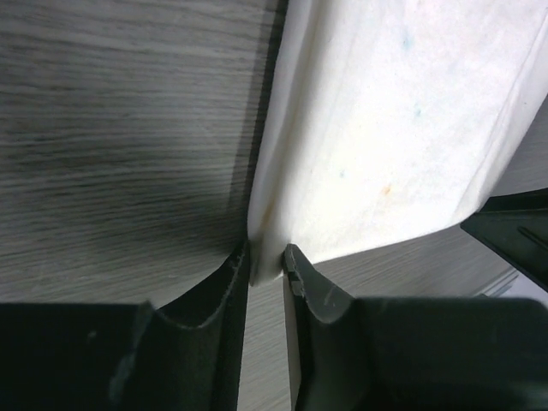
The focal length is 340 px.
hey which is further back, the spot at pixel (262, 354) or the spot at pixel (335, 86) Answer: That would be the spot at pixel (262, 354).
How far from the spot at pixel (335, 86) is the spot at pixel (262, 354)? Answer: Best guess: 0.162m.
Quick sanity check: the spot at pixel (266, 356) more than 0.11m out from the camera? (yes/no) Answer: yes
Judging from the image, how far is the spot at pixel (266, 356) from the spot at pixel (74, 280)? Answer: It comes to 0.138m.
